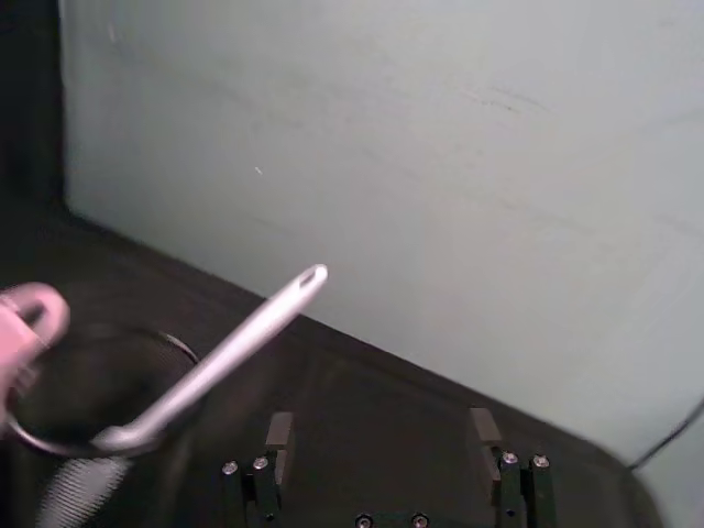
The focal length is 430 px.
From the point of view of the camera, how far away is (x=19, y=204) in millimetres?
517

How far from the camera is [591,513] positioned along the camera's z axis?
365mm

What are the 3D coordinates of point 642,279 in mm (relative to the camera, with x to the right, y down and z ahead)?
(448, 23, 660)

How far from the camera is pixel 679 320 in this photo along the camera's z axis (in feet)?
2.18

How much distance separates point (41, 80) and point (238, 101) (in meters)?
0.37

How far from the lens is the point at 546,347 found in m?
0.75

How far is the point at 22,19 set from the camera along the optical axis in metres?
0.73

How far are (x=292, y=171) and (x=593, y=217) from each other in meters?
0.49

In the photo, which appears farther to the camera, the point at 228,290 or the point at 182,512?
the point at 228,290

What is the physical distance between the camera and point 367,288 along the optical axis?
2.639ft

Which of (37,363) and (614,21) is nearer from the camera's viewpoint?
(37,363)

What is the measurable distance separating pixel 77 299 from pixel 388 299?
0.52 m

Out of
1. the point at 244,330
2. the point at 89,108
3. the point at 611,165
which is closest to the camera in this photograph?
the point at 244,330

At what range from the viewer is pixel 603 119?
0.60 meters

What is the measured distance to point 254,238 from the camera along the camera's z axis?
2.736 ft

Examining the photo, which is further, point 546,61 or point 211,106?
point 211,106

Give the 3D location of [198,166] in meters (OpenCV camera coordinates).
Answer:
(-0.287, -0.185, 0.812)

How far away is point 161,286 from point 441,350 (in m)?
0.53

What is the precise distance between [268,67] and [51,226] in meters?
0.41

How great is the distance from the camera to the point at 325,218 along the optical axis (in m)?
0.78

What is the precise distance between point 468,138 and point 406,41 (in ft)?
0.56

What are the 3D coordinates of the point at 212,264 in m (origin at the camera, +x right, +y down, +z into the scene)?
(-0.283, -0.001, 0.885)

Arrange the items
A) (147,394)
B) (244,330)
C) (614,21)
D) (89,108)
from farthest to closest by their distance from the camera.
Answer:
1. (89,108)
2. (614,21)
3. (147,394)
4. (244,330)
